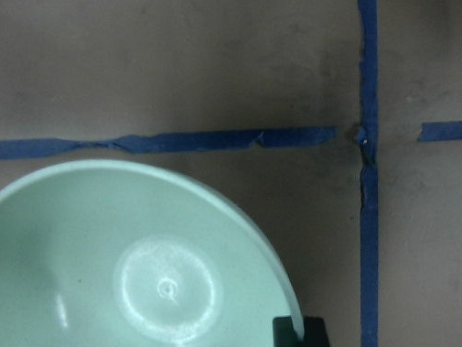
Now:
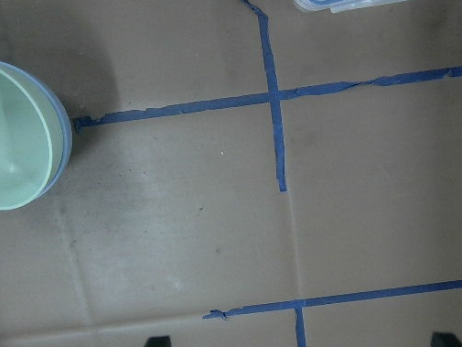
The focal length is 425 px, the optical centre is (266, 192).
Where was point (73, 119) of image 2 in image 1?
out of view
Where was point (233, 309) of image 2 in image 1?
out of view
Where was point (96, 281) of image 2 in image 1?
out of view
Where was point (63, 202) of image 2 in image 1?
out of view
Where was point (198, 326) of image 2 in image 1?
out of view
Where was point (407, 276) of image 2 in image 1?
out of view
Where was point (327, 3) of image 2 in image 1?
out of view
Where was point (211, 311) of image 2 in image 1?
out of view
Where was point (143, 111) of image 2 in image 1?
out of view
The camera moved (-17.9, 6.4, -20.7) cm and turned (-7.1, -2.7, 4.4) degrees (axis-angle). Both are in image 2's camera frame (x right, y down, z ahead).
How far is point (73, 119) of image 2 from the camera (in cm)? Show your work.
Match in image 1: out of view, so can't triangulate
Depth ~ 43.1 cm
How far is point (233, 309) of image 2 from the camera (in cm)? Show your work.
Match in image 1: out of view, so can't triangulate
Depth ~ 48.8 cm
